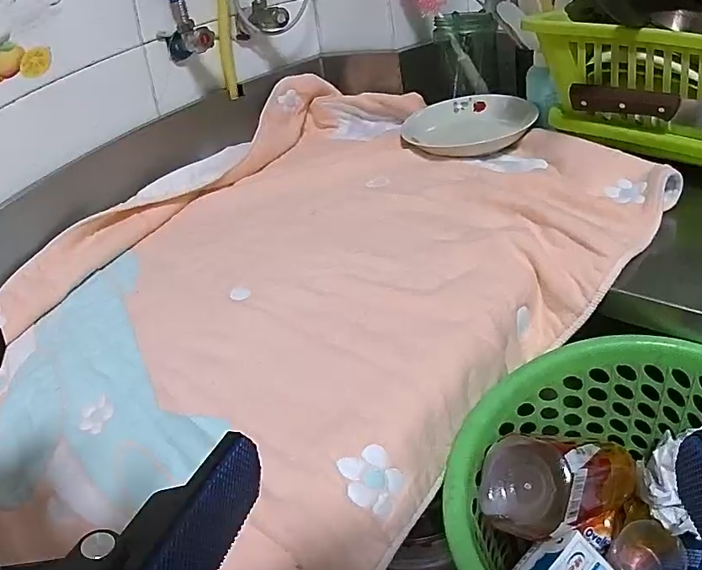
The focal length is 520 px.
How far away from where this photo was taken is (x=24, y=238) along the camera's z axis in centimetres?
55.0

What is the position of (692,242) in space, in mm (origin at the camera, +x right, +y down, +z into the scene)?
(307, -41, 396)

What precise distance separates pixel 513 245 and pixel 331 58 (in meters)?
0.571

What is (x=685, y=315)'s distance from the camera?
1.096 ft

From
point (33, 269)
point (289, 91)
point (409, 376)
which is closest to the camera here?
point (409, 376)

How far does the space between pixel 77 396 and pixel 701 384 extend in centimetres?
50.9

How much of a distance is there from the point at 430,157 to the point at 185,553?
0.600 m

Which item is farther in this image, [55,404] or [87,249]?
[87,249]

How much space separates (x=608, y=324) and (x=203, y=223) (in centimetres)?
45.9

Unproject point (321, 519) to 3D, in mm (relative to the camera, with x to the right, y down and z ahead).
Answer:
(-21, 125, 260)

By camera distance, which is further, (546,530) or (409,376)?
(409,376)

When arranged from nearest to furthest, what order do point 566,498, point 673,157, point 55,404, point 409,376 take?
point 566,498 < point 409,376 < point 55,404 < point 673,157

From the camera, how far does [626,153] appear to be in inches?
18.70

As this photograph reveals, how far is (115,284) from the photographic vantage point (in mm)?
534

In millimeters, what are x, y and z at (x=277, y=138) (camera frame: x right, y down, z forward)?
(-115, -214, 744)

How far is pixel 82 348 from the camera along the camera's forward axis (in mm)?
442

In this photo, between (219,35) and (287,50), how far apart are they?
0.145 m

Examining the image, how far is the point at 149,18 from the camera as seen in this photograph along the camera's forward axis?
0.608 meters

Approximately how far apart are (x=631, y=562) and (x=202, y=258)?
0.494 meters

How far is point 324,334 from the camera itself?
0.385 meters

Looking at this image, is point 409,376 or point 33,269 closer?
point 409,376

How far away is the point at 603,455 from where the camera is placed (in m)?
0.309

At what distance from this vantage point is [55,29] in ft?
1.699
